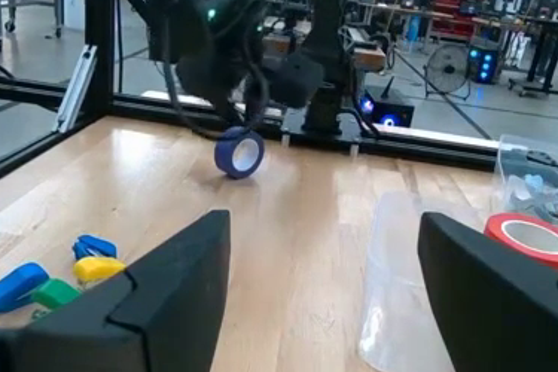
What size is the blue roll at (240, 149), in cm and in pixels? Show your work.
Actual size ≈ 6.2 cm
Edge pixels: (225, 173), (253, 131)
Apparent size = √((253 − 225)² + (173 − 131)²) = 50 px
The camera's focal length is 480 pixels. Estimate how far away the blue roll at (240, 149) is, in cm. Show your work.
Distance from the camera = focal length × actual size ÷ apparent size = 480 × 6.2 ÷ 50 = 59.5 cm
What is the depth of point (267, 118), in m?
0.806
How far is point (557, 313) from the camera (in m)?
0.061
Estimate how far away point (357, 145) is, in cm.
75.5
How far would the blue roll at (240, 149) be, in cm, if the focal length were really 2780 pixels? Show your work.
Distance from the camera = focal length × actual size ÷ apparent size = 2780 × 6.2 ÷ 50 = 344.7 cm
